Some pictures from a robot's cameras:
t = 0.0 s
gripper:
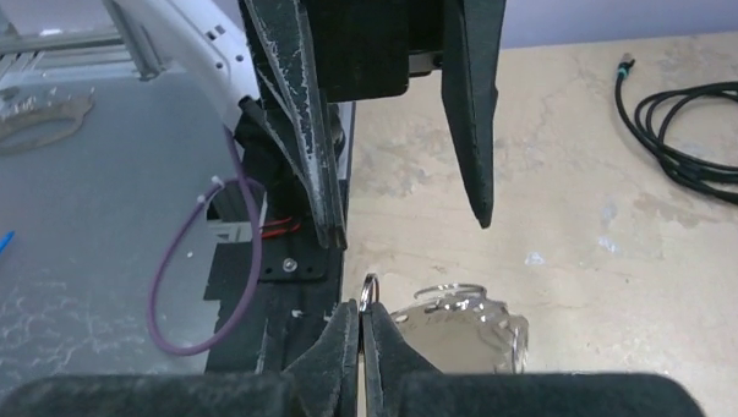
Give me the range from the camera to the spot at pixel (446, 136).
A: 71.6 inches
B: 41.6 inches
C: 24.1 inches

C

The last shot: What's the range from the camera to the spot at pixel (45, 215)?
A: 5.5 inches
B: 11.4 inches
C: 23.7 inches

C

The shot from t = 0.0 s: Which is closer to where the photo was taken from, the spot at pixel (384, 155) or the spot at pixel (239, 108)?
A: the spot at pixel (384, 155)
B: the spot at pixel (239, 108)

B

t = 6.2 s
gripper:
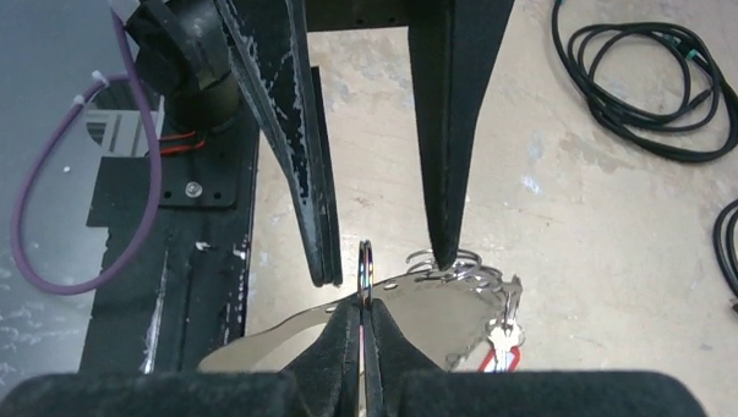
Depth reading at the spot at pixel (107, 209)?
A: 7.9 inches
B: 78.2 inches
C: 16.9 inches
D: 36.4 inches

C

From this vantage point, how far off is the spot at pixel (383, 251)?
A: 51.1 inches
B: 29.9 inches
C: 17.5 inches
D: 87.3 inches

C

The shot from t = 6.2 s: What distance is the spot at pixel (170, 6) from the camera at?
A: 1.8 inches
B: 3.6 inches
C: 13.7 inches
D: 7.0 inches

C

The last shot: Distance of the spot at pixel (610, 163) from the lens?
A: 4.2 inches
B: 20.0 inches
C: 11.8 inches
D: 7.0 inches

B

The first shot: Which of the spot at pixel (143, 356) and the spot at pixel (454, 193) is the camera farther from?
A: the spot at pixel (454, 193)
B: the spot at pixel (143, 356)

A

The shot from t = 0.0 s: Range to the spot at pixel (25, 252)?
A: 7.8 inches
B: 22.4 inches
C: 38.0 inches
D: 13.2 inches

B

